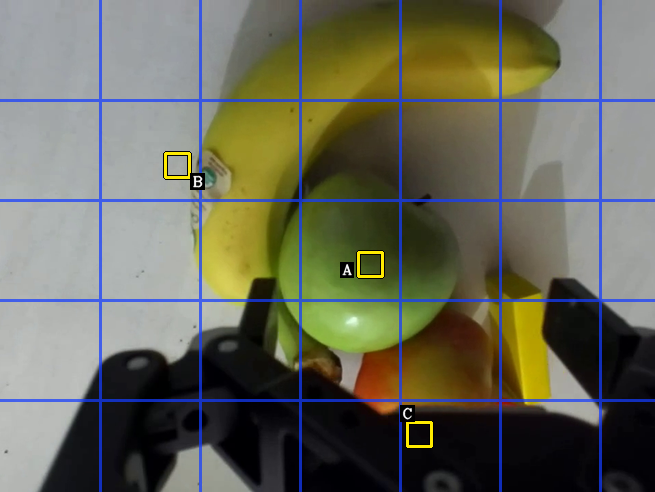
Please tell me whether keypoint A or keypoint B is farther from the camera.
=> keypoint B
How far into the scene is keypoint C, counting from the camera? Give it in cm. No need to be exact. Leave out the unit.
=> 9
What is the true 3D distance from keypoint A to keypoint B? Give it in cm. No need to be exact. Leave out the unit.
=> 10
